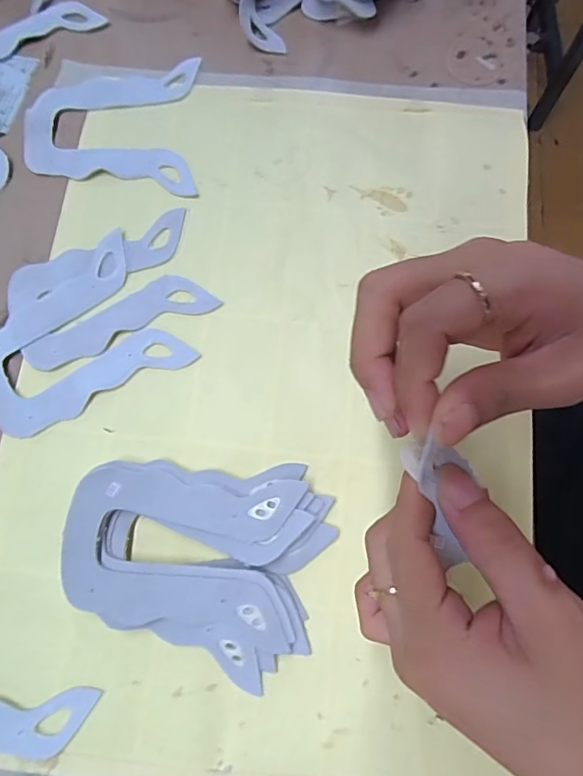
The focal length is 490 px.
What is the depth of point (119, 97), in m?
0.346
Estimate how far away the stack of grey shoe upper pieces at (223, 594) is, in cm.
27.2
